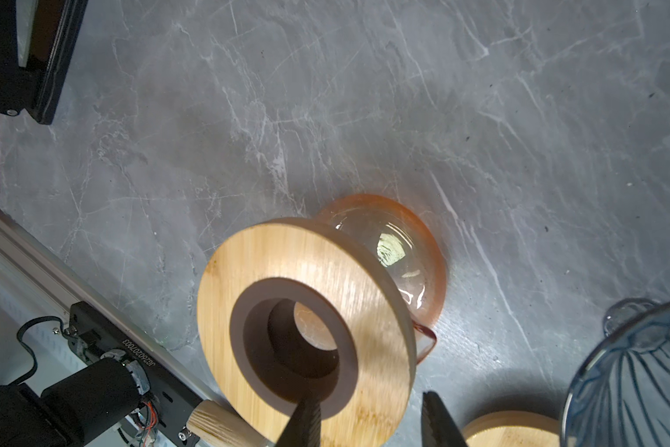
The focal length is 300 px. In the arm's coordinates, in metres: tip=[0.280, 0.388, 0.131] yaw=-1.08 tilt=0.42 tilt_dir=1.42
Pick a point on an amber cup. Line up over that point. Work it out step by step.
Amber cup: at (414, 262)
Spot straight below the gripper: (386, 377)
Offset right in the image ≈ -0.012 m (measured in the arm's xy plane; from this camera angle, the point appears right of the landing spot)
Offset up in the image ≈ 0.012 m
Image right, in the arm's axes = (cos(yaw), sin(yaw)) = (cos(-1.08), sin(-1.08)) = (0.471, -0.882)
Image up, in the arm's axes = (-sin(yaw), cos(yaw)) = (0.882, 0.471)
Move = offset right × image right + offset up × image up = -0.012 × (0.471, -0.882) + 0.012 × (0.882, 0.471) = (0.005, 0.016) m
New position = tip + move = (0.280, 0.388) + (0.005, 0.016) = (0.285, 0.404) m
Length of the move = √(0.005² + 0.016²) = 0.017 m
Lined up before moving (within 0.02 m)? 0.017 < 0.02, so yes
